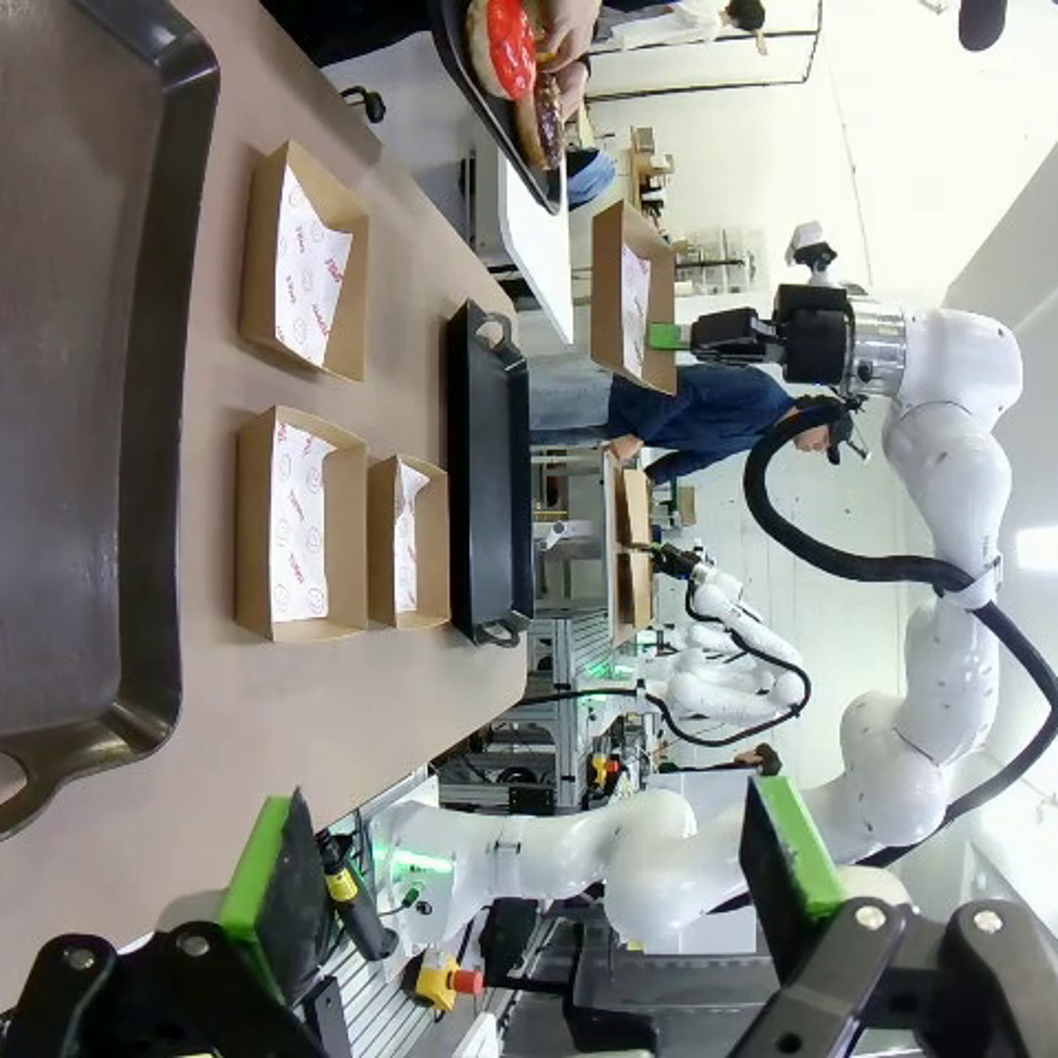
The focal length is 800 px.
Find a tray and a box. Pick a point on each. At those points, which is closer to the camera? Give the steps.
Tray: at (486, 373), depth ≈ 95.5 cm
Box: at (344, 468), depth ≈ 59.1 cm
Comparison: 59.1 < 95.5
Closer to the camera: box
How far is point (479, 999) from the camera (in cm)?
118.9
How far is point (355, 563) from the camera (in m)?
0.594
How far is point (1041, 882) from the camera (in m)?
2.734
